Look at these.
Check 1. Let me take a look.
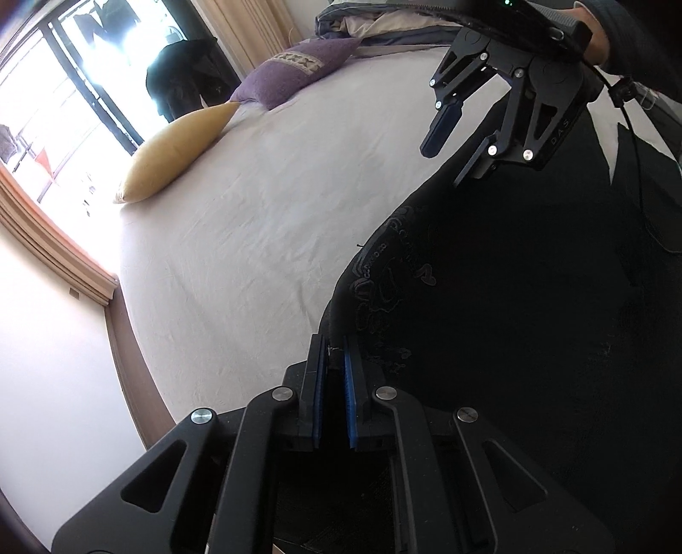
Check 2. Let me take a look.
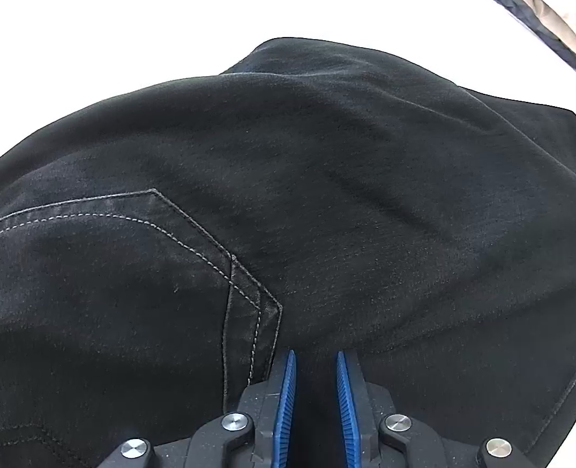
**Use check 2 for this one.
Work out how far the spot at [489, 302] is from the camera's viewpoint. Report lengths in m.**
about 0.157 m

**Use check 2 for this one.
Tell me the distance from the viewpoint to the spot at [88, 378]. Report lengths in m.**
about 0.100 m

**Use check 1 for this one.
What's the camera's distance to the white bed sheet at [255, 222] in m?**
about 0.376 m

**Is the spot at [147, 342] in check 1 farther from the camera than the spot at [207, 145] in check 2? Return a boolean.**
true

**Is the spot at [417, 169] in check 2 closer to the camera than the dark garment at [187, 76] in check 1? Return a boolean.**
true

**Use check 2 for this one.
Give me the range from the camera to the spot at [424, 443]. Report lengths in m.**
about 0.059 m

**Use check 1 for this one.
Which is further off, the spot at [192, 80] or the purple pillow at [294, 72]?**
the spot at [192, 80]

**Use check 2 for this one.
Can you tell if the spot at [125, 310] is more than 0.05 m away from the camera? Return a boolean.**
true

